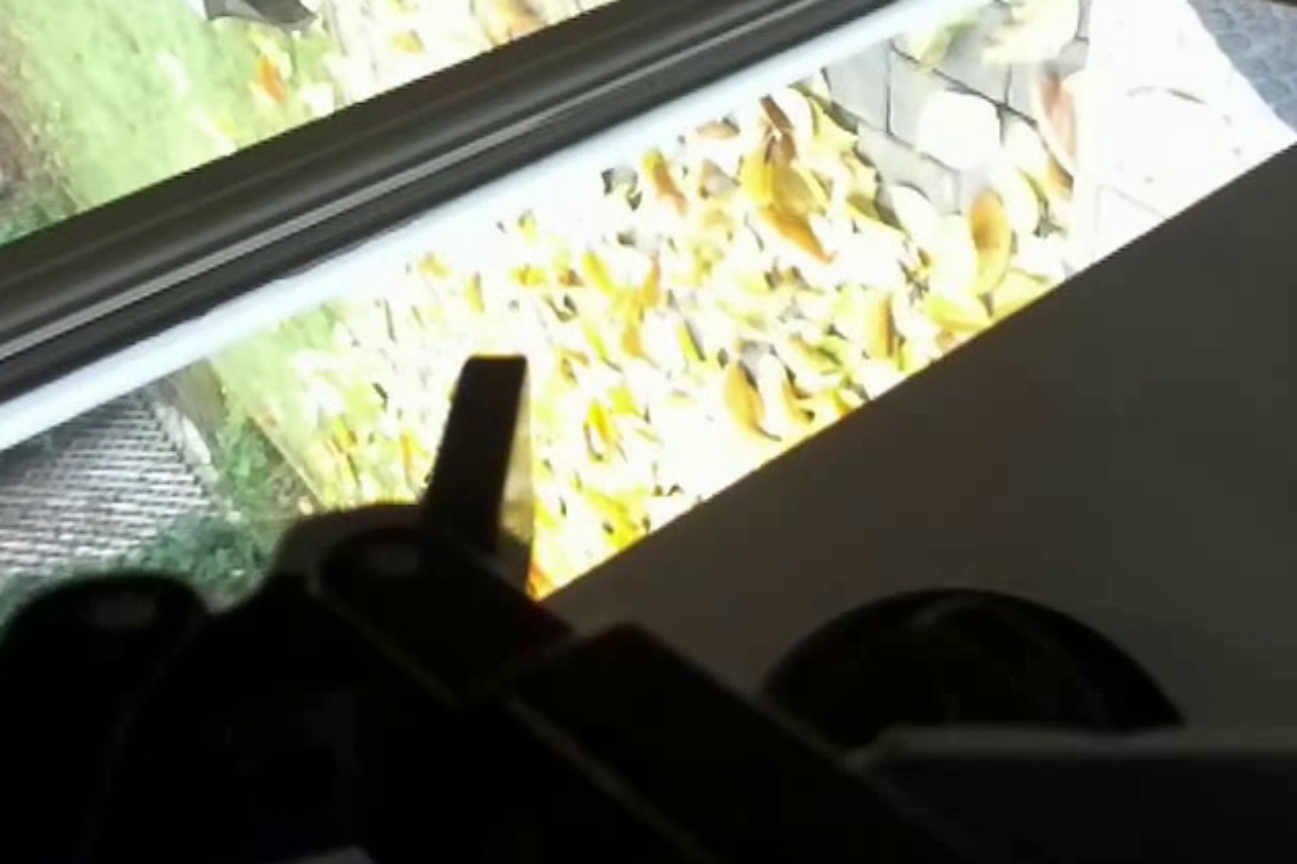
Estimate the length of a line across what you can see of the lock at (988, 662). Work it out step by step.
Actual span ≈ 5.1 cm
Edges: (767, 677), (1129, 653)
Apparent span = √((1129 − 767)² + (677 − 653)²) = 363 px
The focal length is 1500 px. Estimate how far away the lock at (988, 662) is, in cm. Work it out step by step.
Depth = focal length × actual span / apparent span = 1500 × 5.1 / 363 = 21.1 cm
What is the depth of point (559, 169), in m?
0.39
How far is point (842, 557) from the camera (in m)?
0.24
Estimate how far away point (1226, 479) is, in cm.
24.8
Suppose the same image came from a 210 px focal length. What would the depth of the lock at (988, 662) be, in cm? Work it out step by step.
Depth = focal length × actual span / apparent span = 210 × 5.1 / 363 = 3.0 cm
